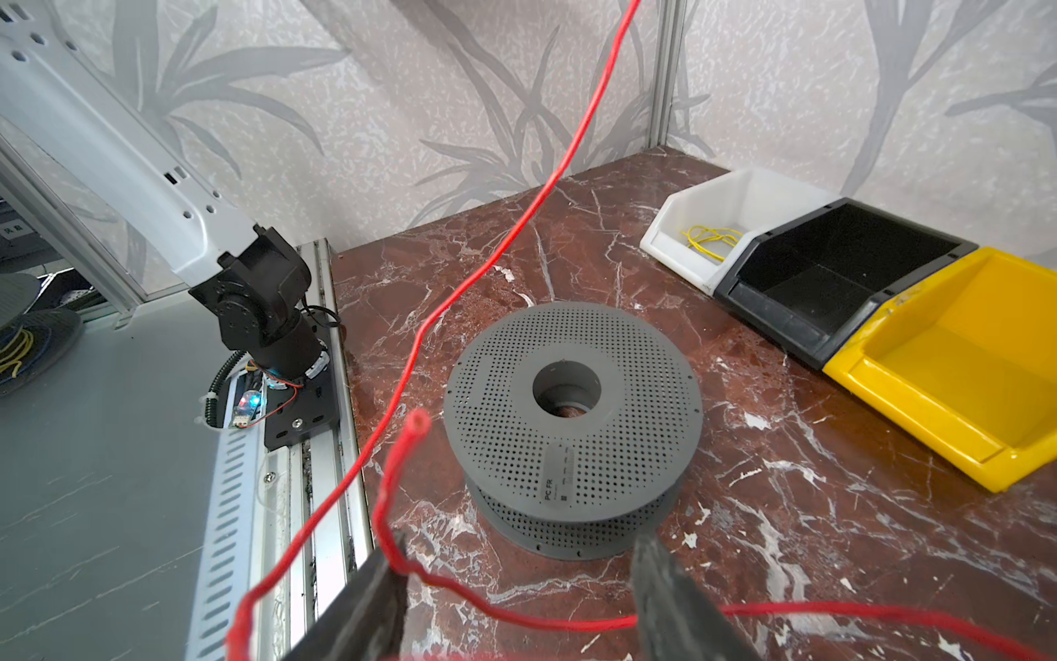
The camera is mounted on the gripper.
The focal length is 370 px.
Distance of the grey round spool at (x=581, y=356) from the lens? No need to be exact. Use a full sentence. The camera's distance to the grey round spool at (x=581, y=356) comes out to 320 millimeters.
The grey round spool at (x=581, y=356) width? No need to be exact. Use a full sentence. The estimated width of the grey round spool at (x=581, y=356) is 192 millimeters.
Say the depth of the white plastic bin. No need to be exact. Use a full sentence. From the viewpoint of this photo, the white plastic bin is 514 millimeters away.
